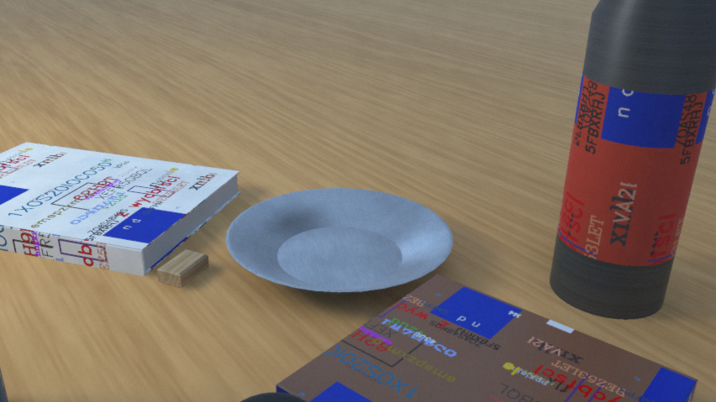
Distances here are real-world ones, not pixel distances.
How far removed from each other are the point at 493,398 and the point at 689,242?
299 millimetres

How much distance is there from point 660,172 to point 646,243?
4.7 centimetres

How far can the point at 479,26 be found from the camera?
4.723 ft

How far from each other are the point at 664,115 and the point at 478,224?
206mm

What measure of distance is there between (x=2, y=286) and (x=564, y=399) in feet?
1.207

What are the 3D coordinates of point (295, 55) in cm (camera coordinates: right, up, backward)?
(-10.5, 24.4, -113.8)

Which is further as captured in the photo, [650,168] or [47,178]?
[47,178]

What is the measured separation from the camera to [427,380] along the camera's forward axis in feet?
1.112

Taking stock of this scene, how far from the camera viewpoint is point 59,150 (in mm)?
642

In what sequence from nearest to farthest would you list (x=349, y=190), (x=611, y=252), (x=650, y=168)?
(x=650, y=168)
(x=611, y=252)
(x=349, y=190)

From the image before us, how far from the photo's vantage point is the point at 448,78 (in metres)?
1.018

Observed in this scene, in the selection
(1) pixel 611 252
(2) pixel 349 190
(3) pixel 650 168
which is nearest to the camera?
(3) pixel 650 168

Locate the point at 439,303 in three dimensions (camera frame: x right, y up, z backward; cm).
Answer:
(4.8, -6.1, -40.4)

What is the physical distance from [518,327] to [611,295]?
90mm

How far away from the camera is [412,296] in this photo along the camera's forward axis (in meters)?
0.410

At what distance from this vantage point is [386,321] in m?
0.386

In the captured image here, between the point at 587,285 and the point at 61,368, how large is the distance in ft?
1.063

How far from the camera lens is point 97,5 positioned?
158.6 centimetres

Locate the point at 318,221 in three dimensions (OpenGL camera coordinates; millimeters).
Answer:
(-32, -17, -546)

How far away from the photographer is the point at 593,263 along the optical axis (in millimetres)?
432

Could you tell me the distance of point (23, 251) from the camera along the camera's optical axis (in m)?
0.501
